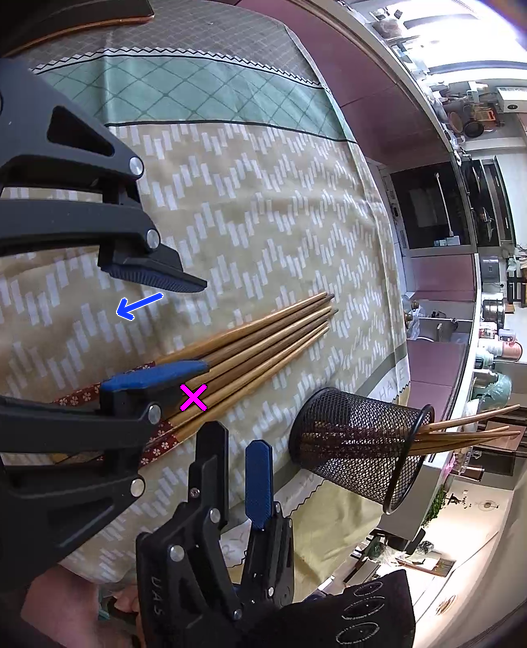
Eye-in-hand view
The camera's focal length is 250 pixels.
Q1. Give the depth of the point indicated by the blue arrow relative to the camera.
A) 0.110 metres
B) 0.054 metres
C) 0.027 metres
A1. A

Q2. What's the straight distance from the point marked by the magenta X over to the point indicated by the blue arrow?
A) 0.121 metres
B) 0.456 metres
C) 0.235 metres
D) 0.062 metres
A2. D

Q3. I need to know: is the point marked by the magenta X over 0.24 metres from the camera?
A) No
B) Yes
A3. A

